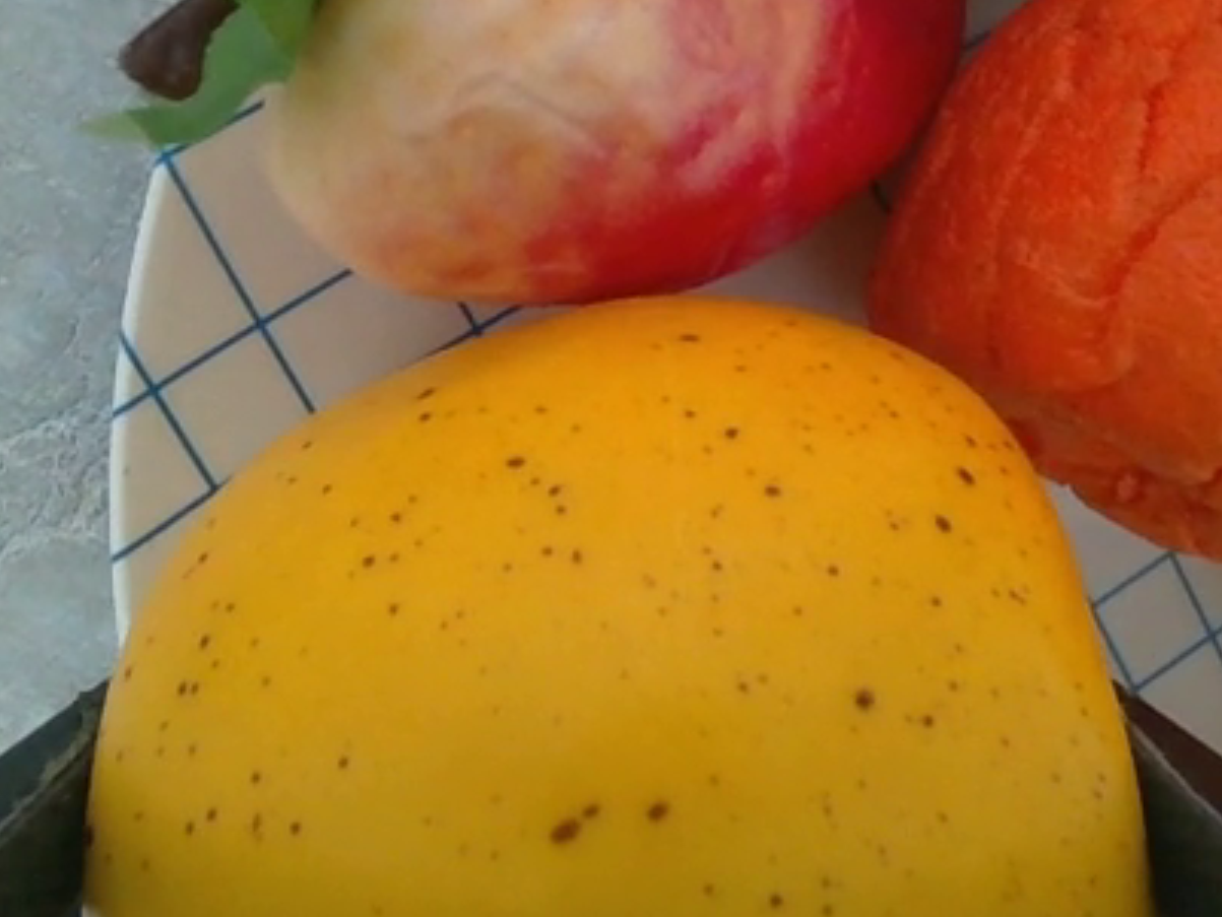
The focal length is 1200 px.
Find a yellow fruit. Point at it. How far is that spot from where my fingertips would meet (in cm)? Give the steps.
Where the fingertips would meet: at (606, 726), depth: about 9.5 cm
Yellow fruit: at (617, 686), depth: about 6.5 cm
Forward = object depth - fingertip depth = 6.5 - 9.5 = -3.0 cm
Right of the fingertips: about 0.0 cm
Down from the fingertips: about -1.3 cm
Total distance = sqrt(forward^2 + right^2 + down^2) = sqrt((-3.0)^2 + 0.0^2 + (-1.3)^2) = 3.3 cm
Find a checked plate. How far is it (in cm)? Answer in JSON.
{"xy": [251, 367], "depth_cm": 12.2}
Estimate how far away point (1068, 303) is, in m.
0.091
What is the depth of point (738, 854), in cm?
6.1
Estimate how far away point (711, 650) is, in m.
0.066
